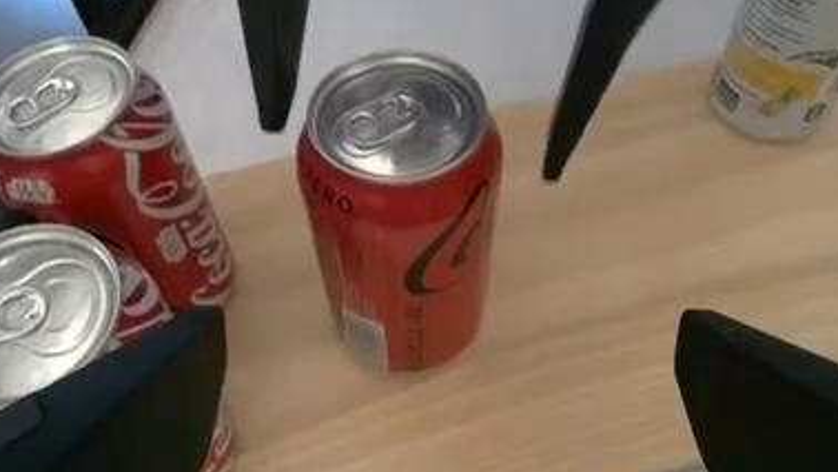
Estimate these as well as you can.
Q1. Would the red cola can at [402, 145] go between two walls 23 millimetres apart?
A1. No

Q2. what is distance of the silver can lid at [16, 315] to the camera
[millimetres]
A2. Somewhere near 180 millimetres.

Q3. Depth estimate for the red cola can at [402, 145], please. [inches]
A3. 8.0 inches.

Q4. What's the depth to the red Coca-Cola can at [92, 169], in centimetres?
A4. The camera is 22.4 centimetres from the red Coca-Cola can at [92, 169].

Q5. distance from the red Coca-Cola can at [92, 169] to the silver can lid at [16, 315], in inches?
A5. approx 2.4 inches

